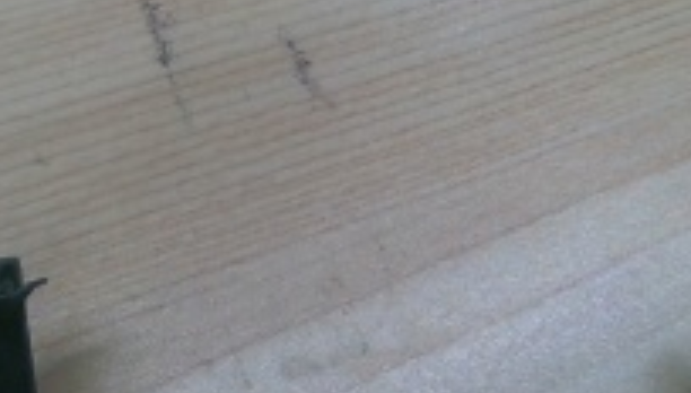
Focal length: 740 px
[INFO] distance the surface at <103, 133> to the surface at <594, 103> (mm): 81
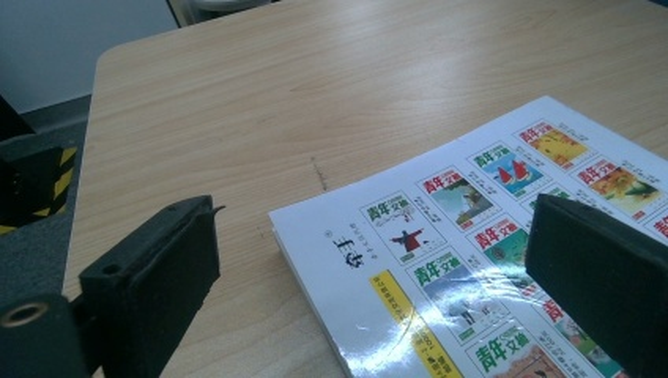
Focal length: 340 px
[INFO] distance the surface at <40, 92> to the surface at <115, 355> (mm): 1645
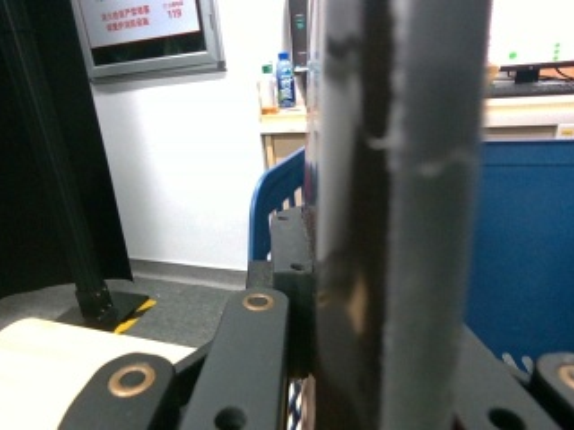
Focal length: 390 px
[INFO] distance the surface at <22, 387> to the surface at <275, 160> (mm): 1158
